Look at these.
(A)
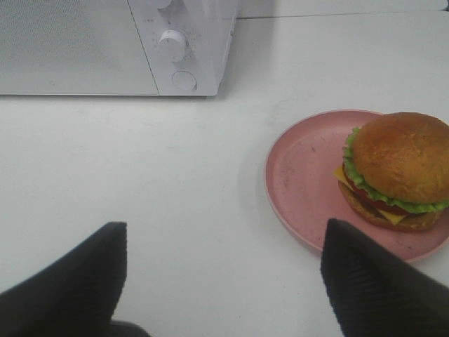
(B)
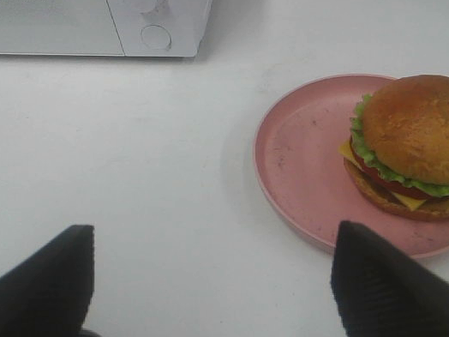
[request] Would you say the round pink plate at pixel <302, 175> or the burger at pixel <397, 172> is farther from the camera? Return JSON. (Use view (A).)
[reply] {"value": "round pink plate"}
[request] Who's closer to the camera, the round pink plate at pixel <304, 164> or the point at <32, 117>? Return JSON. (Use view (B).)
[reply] {"value": "round pink plate at pixel <304, 164>"}
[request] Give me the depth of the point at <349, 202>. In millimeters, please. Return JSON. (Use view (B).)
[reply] {"value_mm": 392}
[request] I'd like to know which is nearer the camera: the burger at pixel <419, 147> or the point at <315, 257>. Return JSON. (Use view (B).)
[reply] {"value": "burger at pixel <419, 147>"}
